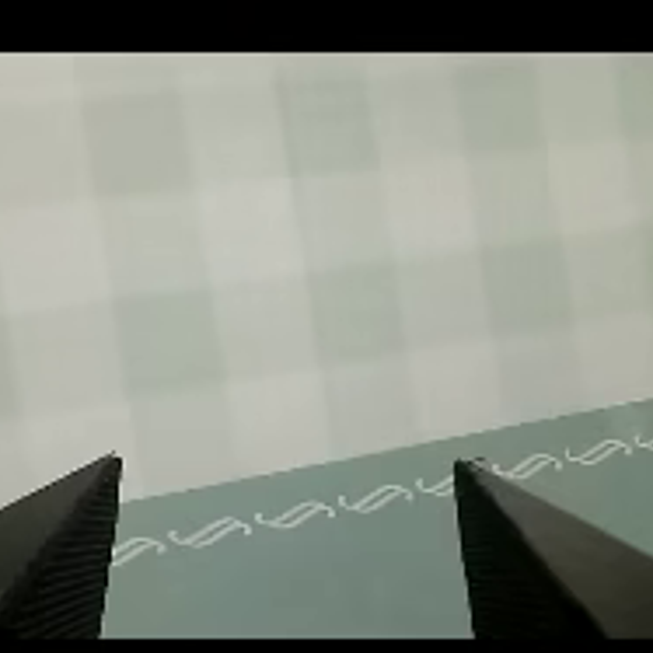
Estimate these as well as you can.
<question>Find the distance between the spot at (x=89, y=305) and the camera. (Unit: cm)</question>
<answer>around 31.5 centimetres</answer>
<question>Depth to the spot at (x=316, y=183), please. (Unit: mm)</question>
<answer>around 340 millimetres</answer>
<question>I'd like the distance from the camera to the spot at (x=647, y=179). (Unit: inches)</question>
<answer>around 15.0 inches</answer>
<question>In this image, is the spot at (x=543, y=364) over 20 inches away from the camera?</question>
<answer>no</answer>
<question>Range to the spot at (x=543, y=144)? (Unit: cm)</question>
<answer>around 36.8 centimetres</answer>
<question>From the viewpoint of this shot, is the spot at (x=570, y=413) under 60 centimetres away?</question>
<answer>yes</answer>
